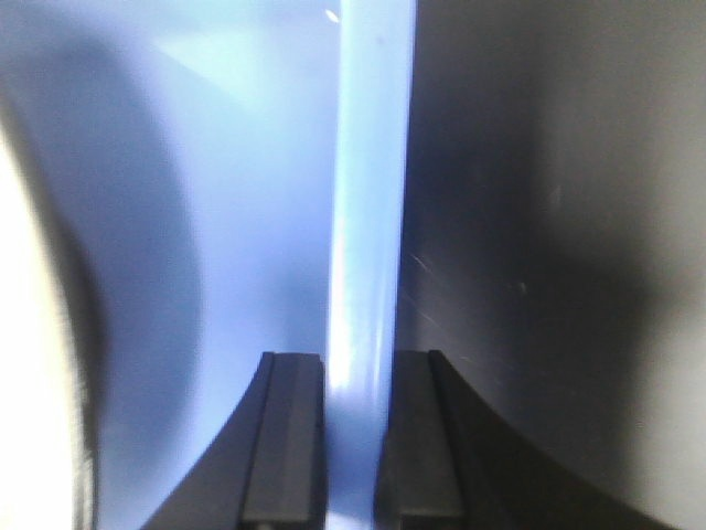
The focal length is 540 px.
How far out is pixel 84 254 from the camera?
0.602 ft

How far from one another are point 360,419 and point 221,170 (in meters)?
0.11

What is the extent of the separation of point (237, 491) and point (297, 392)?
23 millimetres

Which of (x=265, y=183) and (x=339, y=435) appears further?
(x=265, y=183)

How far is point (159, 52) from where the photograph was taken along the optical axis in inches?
6.84

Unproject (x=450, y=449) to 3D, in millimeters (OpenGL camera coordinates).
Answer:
(14, -29, -79)

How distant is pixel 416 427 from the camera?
0.08 m

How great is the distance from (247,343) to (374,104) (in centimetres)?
10.9

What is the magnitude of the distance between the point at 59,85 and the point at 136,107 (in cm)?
2.9

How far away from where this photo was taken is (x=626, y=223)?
184 mm

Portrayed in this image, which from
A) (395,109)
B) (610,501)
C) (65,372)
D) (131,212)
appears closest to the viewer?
(610,501)

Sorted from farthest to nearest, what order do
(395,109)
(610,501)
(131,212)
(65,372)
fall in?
(131,212) > (65,372) > (395,109) > (610,501)

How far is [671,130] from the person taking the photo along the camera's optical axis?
173 mm

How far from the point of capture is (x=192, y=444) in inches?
7.04

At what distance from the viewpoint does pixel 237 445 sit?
8.0 cm

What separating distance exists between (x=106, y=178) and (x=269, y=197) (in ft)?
0.18

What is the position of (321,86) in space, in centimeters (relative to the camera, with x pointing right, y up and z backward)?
(-0.9, 4.9, -16.7)

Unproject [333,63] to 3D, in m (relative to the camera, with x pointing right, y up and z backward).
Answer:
(-0.006, 0.056, -0.166)

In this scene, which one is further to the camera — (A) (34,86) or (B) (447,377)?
(A) (34,86)

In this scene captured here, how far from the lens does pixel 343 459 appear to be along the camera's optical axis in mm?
93

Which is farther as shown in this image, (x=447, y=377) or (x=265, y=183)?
(x=265, y=183)

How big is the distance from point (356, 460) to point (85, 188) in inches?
5.45

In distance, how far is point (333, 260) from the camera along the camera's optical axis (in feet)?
0.30
